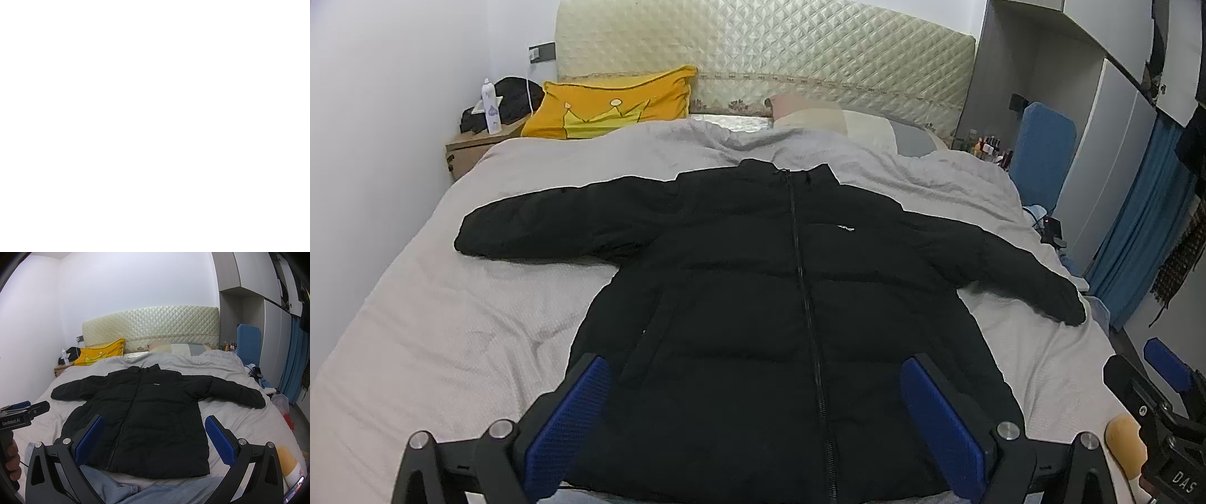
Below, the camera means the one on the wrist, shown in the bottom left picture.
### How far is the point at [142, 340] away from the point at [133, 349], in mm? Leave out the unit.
154

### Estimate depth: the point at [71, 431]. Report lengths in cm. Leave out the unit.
34.5

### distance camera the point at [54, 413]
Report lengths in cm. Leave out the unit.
50.7

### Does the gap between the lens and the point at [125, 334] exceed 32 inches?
Yes.

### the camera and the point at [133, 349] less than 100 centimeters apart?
No.

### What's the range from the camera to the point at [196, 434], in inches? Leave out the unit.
13.3

